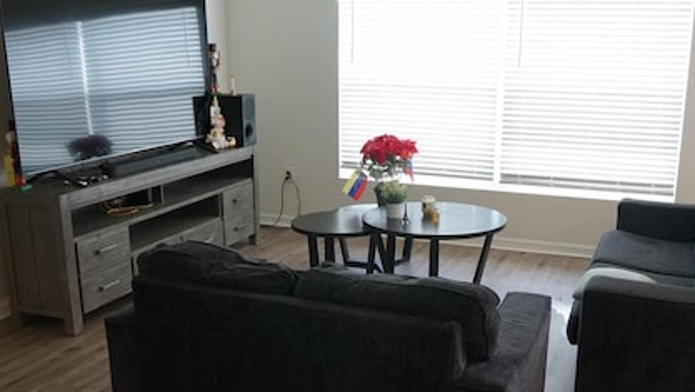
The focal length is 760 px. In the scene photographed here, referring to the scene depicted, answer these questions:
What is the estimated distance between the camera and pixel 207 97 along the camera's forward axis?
5542mm

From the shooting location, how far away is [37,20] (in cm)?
396

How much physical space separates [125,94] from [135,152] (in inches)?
14.2

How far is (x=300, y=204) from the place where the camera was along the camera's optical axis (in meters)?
6.34

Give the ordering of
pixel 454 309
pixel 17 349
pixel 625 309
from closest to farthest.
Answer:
pixel 454 309, pixel 625 309, pixel 17 349

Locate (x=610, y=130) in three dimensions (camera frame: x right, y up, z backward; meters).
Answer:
(1.87, 0.46, -5.38)

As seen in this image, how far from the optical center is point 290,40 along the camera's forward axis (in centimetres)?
612

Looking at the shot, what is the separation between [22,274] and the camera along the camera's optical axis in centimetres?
409

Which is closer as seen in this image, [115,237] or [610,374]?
[610,374]

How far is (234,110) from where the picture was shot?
558 cm

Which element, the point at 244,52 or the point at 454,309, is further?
the point at 244,52

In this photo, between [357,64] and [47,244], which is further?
[357,64]

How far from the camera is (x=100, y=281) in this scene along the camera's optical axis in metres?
4.18

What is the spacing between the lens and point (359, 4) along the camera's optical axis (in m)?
5.91

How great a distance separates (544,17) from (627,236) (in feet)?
5.90

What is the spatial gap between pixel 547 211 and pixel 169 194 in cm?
269

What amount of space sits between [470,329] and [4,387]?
2300 millimetres

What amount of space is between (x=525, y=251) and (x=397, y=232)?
188cm

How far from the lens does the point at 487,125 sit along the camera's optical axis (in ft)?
18.8

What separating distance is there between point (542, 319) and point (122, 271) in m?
2.53

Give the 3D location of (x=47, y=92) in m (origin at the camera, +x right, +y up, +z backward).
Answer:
(-1.55, 0.53, -4.04)

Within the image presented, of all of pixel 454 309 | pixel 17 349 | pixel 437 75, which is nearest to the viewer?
pixel 454 309

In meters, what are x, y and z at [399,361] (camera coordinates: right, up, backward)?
(0.16, -0.50, -2.27)
